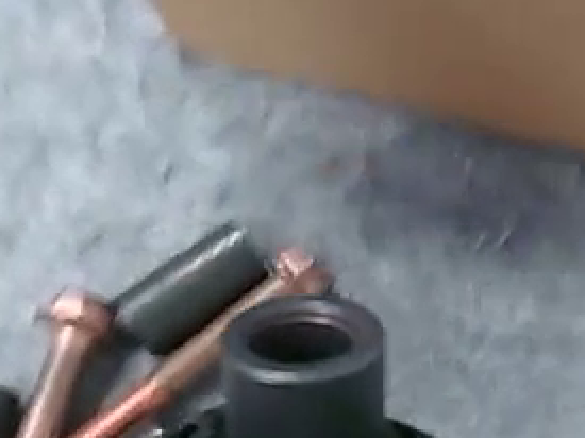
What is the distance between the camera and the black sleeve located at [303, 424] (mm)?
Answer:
108
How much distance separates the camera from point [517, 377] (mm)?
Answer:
209
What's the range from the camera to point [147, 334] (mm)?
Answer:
215
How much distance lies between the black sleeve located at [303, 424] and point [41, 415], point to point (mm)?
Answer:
120
